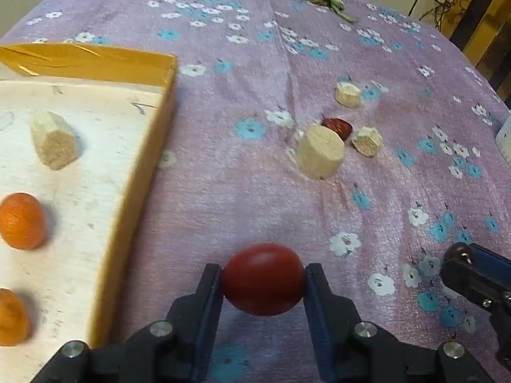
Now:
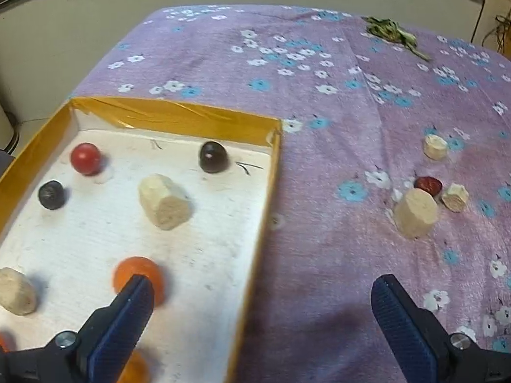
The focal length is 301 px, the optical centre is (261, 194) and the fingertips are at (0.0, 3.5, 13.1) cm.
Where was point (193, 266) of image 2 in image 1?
[77, 204]
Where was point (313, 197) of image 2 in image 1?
[208, 135]
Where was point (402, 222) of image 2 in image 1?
[303, 159]
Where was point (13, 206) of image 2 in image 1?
out of view
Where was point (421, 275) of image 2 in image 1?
[327, 217]
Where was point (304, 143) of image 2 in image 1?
[204, 85]
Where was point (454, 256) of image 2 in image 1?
[365, 200]
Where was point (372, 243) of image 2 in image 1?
[270, 181]
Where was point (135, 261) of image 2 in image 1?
[15, 196]
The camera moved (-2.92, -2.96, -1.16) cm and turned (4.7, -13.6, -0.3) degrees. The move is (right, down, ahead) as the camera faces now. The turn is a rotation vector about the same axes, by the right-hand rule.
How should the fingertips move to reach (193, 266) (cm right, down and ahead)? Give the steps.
Same point in image 1: (77, 204)
Lens distortion: significant, but it mostly cancels in the depth
Corrected for the turn = (77, 204) rotated by (-4.7, 13.6, 0.3) degrees = (163, 226)
Shift in y = 226 - 266 = -40 px
Pixels from centre = 226 - 194 = 32 px
Depth = (focal length · move down - pixels from centre · move ahead) / shift = (301 · (-2.96) - 32 · (-1.16)) / (-40) = (-890.96 - (-37.12)) / (-40) = -853.84 / (-40) = 21.3 cm
Right of the camera ≈ -5.0 cm
Down from the camera ≈ 5.4 cm
Offset = (right, down, depth) - fingertips = (-5.0, 5.4, 21.3) - (0.0, 3.5, 13.1) = (-5.0, 1.9, 8.2) cm
Would closing now pinch that exact spot? no
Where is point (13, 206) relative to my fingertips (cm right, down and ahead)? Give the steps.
Same point in image 1: out of view, so can't triangulate
Depth ≈ 20.6 cm
Right of the camera ≈ -22.6 cm
Down from the camera ≈ 1.1 cm
Offset = (right, down, depth) - fingertips = (-22.6, 1.1, 20.6) - (0.0, 3.5, 13.1) = (-22.6, -2.4, 7.5) cm
Would closing now pinch that exact spot? no
